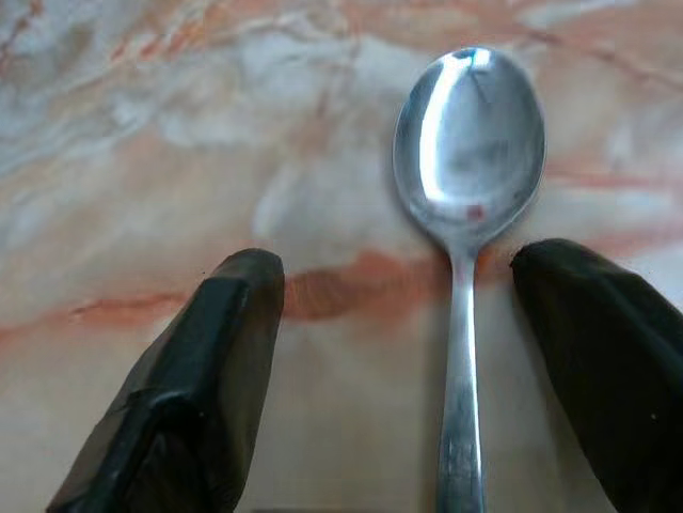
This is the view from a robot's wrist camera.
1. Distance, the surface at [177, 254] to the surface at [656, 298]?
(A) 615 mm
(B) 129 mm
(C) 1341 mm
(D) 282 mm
B
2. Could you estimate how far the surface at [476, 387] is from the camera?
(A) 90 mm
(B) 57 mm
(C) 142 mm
A
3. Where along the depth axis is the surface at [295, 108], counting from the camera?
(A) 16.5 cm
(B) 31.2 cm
A
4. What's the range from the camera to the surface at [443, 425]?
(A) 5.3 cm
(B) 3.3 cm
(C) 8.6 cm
C
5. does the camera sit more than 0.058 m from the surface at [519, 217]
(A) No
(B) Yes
B
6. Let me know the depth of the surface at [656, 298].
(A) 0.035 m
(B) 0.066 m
B
